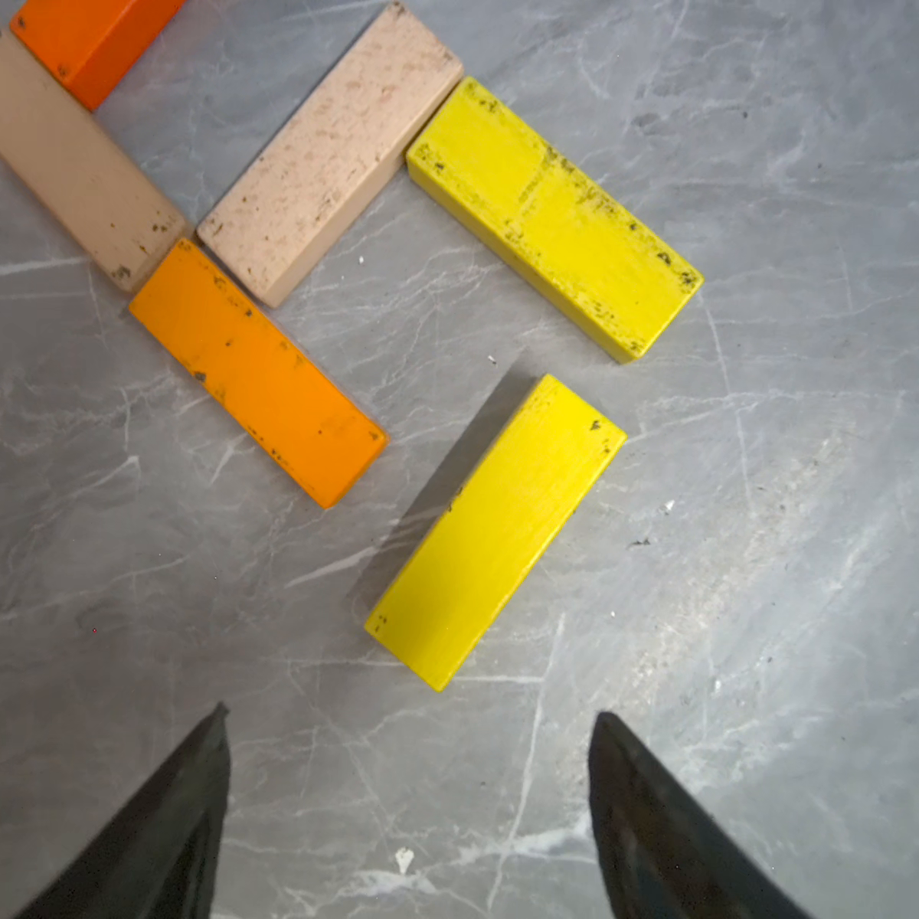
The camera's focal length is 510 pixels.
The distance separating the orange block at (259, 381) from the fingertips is 10.5 cm.
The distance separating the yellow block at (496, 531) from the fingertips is 6.7 cm.
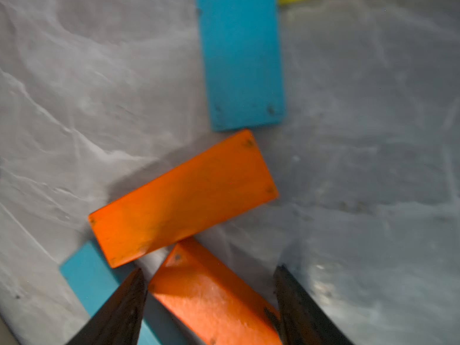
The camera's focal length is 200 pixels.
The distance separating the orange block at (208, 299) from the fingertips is 0.8 cm.
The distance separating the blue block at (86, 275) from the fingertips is 6.9 cm.
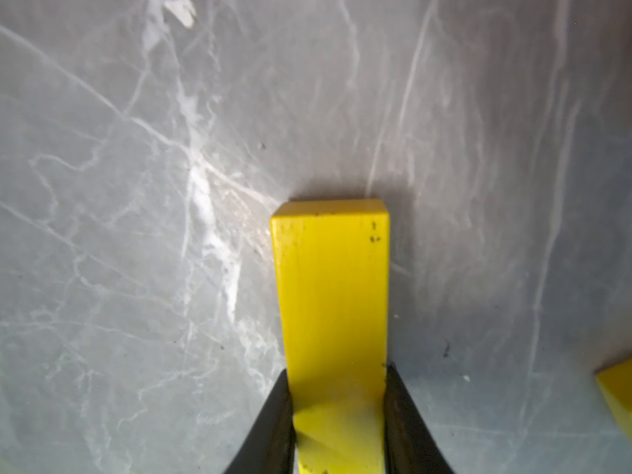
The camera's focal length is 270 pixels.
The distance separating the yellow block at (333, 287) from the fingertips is 4.5 cm.
